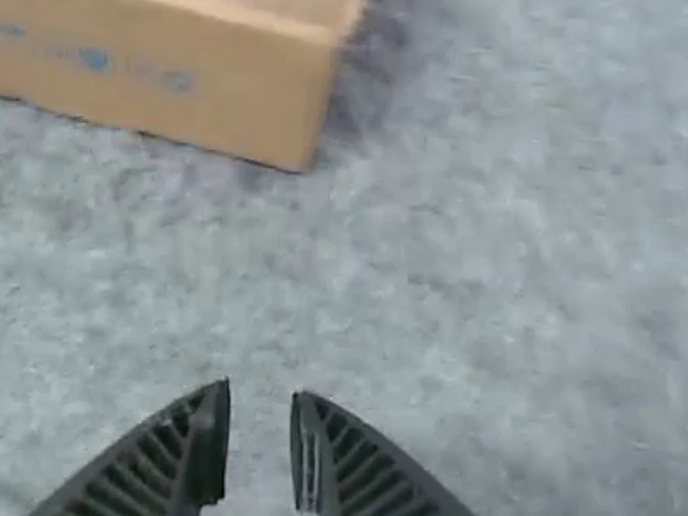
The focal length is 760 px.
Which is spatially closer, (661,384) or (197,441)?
(197,441)

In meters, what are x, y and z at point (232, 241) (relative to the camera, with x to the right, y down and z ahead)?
(-0.035, -0.005, 0.240)

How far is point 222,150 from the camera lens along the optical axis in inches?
9.83

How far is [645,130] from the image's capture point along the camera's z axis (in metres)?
0.295

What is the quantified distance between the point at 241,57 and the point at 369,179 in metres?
0.071

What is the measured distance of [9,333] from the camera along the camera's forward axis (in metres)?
0.215

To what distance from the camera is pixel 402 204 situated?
0.847 ft

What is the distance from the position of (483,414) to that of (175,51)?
0.137m

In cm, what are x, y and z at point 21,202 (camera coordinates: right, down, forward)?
(-10.1, -1.7, 23.6)

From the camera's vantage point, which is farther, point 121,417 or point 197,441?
point 121,417

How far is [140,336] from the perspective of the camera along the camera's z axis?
22.0cm

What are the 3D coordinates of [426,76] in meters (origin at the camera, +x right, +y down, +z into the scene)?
(0.031, -0.069, 0.291)

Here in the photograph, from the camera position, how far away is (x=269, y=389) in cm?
21.9

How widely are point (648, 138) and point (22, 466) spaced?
9.56 inches

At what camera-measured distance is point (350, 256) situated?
244 mm

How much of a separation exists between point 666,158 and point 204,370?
0.621 feet

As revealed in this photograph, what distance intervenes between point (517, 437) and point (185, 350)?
3.95 inches

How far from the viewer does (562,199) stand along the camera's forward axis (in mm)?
272

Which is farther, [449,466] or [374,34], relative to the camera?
[374,34]

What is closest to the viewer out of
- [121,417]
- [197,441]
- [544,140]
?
[197,441]

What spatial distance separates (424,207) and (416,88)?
0.054 metres

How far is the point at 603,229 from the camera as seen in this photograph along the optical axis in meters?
0.268

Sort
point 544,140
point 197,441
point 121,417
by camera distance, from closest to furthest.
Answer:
point 197,441, point 121,417, point 544,140
